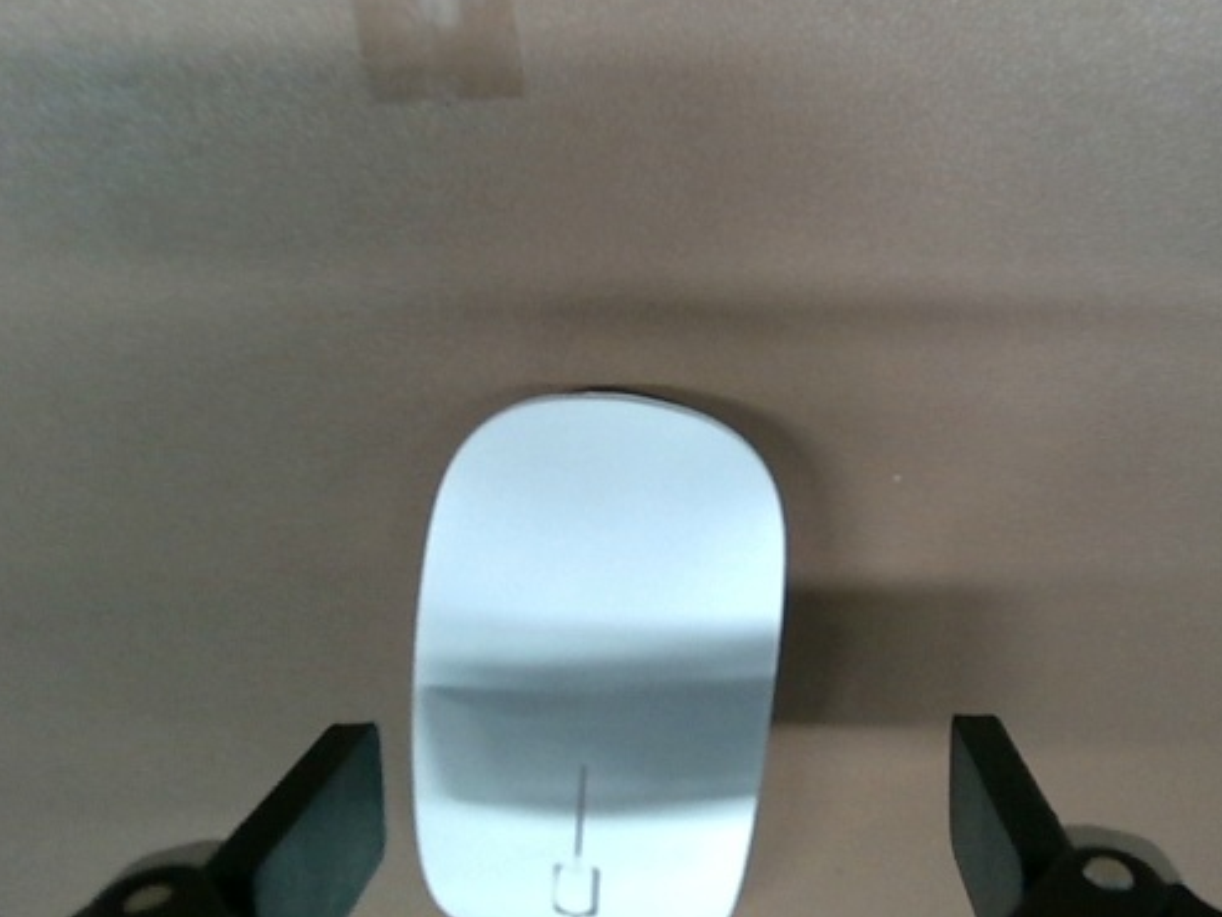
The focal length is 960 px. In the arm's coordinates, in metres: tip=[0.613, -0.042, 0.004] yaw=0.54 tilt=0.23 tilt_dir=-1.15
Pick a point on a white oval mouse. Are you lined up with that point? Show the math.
White oval mouse: at (601, 613)
Spot straight below the gripper: (671, 738)
Offset right in the picture ≈ -0.011 m
Offset up in the picture ≈ 0.025 m
Picture right, in the arm's axes = (cos(yaw), sin(yaw)) = (cos(0.54), sin(0.54)) = (0.858, 0.514)
Picture up, in the arm's axes = (-sin(yaw), cos(yaw)) = (-0.514, 0.858)
Move = offset right × picture right + offset up × picture up = -0.011 × (0.858, 0.514) + 0.025 × (-0.514, 0.858) = (-0.022, 0.016) m
Goal = tip + move = (0.613, -0.042) + (-0.022, 0.016) = (0.591, -0.026) m
Length of the move = √((-0.022)² + 0.016²) = 0.027 m
Lined up (within 0.02 m)? 0.027 ≥ 0.02, so no
